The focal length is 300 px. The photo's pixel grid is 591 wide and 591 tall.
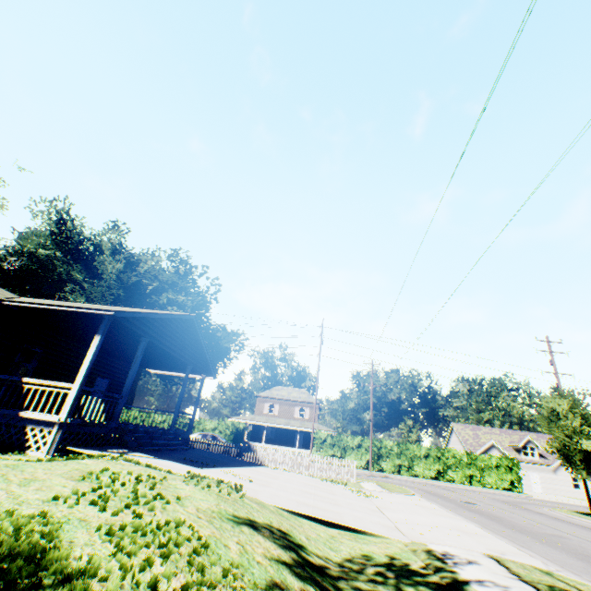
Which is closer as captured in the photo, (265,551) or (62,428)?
(265,551)

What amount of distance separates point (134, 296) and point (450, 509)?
198ft

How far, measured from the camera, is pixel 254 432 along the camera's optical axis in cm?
4666

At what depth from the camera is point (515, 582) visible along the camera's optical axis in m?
5.41

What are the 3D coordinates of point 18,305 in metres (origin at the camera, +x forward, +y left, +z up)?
(10.38, 9.71, -0.34)

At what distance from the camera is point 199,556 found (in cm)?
344

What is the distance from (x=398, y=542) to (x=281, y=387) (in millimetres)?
45895

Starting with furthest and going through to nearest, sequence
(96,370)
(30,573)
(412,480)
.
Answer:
(412,480)
(96,370)
(30,573)

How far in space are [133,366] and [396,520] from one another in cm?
1124

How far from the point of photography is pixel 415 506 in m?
12.6

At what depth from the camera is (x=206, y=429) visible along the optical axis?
3647 centimetres

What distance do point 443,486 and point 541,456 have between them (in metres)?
25.8

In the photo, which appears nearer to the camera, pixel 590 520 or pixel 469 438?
pixel 590 520

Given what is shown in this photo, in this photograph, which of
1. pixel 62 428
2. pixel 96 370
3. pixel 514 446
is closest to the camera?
pixel 62 428

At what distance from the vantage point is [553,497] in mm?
33250

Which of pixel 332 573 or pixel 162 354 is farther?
pixel 162 354

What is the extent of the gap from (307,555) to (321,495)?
7126 millimetres

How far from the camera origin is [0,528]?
2855mm

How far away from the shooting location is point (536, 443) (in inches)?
1614

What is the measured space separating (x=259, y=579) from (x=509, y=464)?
40.0m

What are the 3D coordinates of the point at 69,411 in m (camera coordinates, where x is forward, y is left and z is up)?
(9.14, 6.98, -3.58)

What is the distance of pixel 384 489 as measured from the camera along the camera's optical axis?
16750mm

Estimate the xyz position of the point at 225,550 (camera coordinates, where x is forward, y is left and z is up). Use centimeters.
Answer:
(382, 90, -330)
